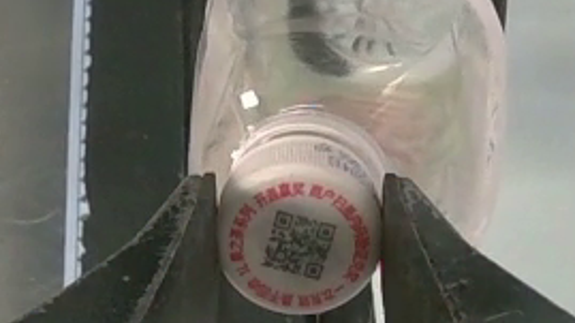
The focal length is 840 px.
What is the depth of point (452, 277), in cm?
9.6
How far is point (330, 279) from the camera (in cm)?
14.4
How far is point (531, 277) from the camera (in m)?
0.395
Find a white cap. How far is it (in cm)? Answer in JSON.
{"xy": [302, 189], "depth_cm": 13.9}
